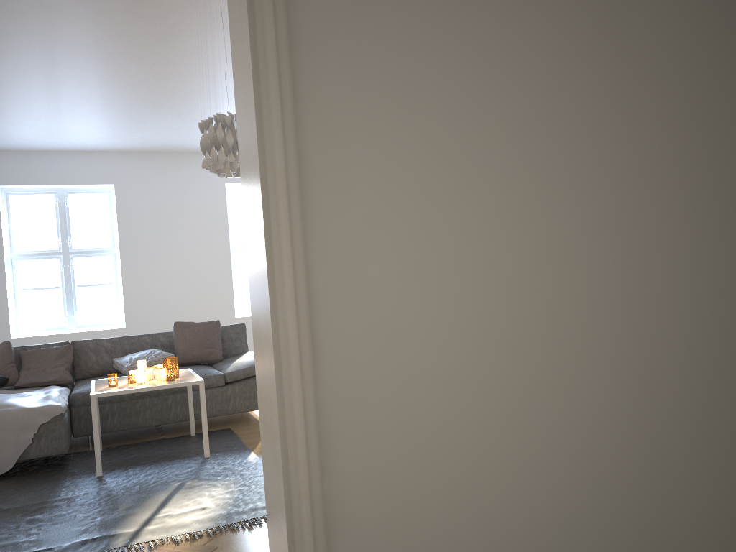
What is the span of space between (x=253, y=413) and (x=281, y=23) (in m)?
4.72

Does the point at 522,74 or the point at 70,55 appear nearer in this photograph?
the point at 522,74

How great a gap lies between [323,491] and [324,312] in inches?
11.4

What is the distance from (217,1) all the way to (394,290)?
3317mm

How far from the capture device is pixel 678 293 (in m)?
1.36

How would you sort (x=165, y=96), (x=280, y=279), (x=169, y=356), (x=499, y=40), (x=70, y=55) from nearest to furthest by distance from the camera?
1. (x=280, y=279)
2. (x=499, y=40)
3. (x=70, y=55)
4. (x=169, y=356)
5. (x=165, y=96)

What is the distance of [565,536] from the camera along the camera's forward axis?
1235 mm

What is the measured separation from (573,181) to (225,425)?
4.30 meters

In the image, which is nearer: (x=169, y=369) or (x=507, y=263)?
(x=507, y=263)

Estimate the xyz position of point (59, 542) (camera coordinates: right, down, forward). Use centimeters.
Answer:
(-138, 115, 285)

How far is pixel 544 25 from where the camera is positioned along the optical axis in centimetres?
123

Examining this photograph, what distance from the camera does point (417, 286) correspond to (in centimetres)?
112

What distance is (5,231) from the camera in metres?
7.30

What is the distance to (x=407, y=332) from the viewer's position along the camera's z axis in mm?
1109

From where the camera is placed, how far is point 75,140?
6.89m

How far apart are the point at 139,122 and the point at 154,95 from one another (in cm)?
93

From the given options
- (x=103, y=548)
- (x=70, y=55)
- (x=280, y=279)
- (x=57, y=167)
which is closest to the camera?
(x=280, y=279)

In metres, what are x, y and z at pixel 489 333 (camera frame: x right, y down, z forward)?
(0.22, 0.09, 1.17)

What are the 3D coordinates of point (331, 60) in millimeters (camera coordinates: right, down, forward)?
(-61, -377, 1063)

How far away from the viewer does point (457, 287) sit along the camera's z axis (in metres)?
1.15

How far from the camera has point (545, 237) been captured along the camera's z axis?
1227 millimetres

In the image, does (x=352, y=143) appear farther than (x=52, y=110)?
No

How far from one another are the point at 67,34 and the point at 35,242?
4047mm
